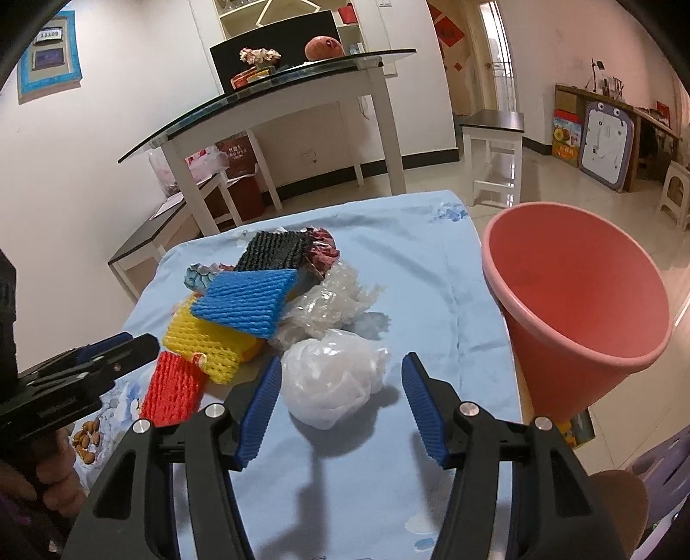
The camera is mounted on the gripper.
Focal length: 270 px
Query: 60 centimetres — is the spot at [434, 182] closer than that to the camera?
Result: Nope.
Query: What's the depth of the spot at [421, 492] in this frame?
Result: That's 11.2 centimetres.
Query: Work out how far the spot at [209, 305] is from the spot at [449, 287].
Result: It comes to 20.6 centimetres.
